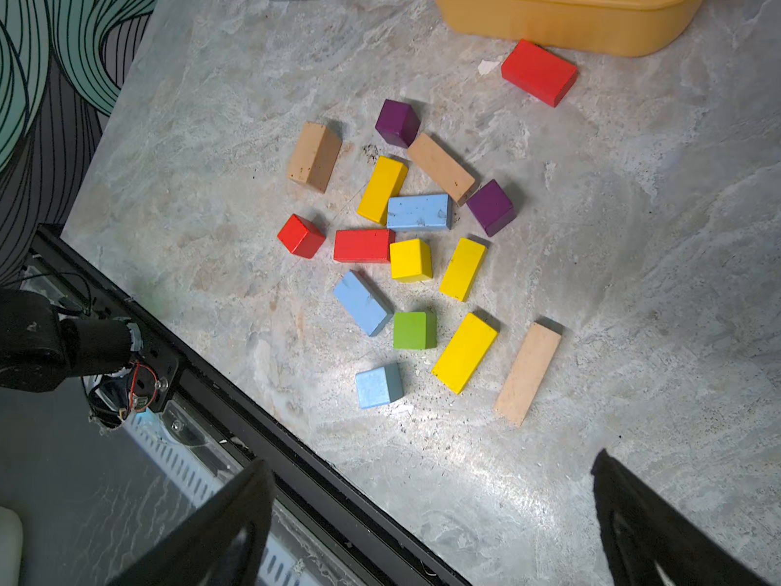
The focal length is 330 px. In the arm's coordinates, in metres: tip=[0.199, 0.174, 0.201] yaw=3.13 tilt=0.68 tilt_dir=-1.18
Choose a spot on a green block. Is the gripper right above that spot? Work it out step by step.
Green block: pixel (413, 330)
Spot straight below the gripper: (497, 390)
Offset right in the picture ≈ -0.068 m
Offset up in the picture ≈ 0.047 m
Picture right, in the arm's axes = (cos(yaw), sin(yaw)) = (cos(3.13), sin(3.13)) = (-1.000, 0.012)
Picture up, in the arm's axes = (-sin(yaw), cos(yaw)) = (-0.012, -1.000)
Move = offset right × picture right + offset up × picture up = -0.068 × (-1.000, 0.012) + 0.047 × (-0.012, -1.000) = (0.067, -0.048) m
New position = tip + move = (0.199, 0.174) + (0.067, -0.048) = (0.266, 0.126) m
Distance to move = √(0.067² + (-0.048)²) = 0.082 m
Lined up (within 0.02 m)? 0.082 ≥ 0.02, so no
